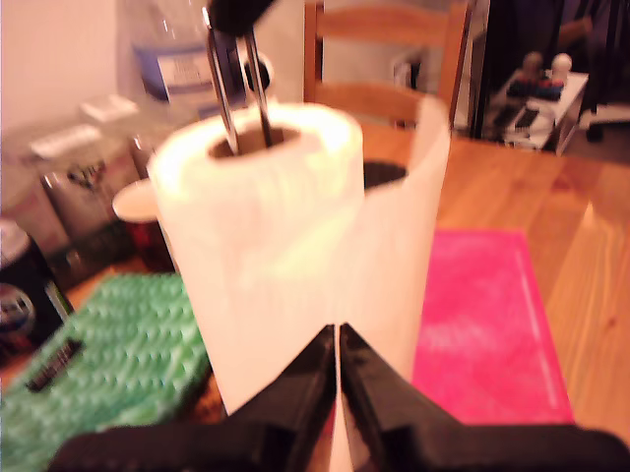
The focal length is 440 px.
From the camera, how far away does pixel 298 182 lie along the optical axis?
173 mm

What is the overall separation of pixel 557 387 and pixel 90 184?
47.4 centimetres

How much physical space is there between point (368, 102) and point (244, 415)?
2.823 ft

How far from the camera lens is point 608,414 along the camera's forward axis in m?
0.321

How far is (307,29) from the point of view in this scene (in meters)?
0.875

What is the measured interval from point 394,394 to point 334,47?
3.520ft

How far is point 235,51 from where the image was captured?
669mm

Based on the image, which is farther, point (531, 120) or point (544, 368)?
point (531, 120)

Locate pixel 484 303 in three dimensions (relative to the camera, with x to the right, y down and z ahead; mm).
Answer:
(152, 58, 417)

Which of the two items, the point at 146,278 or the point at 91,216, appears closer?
the point at 146,278

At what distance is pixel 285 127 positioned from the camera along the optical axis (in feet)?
0.705

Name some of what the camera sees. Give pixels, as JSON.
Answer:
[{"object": "roll", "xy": [256, 246]}, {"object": "loose sheet", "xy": [413, 215]}]

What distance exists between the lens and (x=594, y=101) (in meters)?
2.438

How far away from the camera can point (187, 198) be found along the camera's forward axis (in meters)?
0.171

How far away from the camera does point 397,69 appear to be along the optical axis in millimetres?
1330

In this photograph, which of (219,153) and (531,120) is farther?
(531,120)

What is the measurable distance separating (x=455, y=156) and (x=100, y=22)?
21.38 inches

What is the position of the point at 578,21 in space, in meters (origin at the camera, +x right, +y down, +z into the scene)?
(1.300, -1.118, 2.257)
